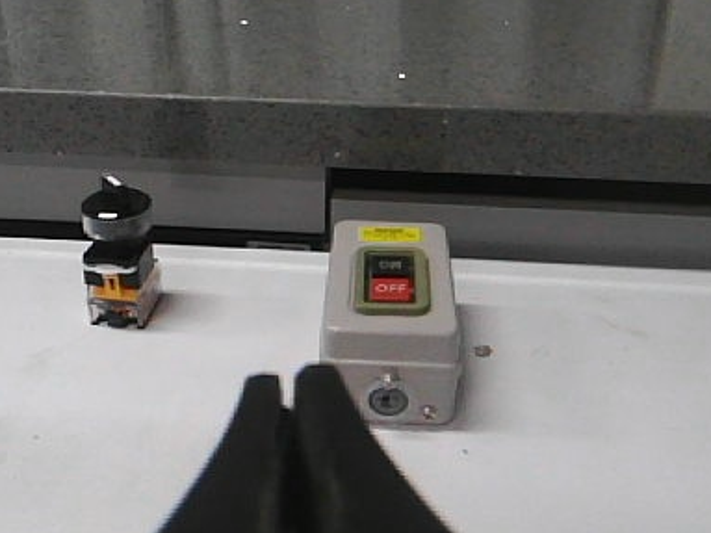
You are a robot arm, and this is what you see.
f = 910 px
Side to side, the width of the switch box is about 6 cm.
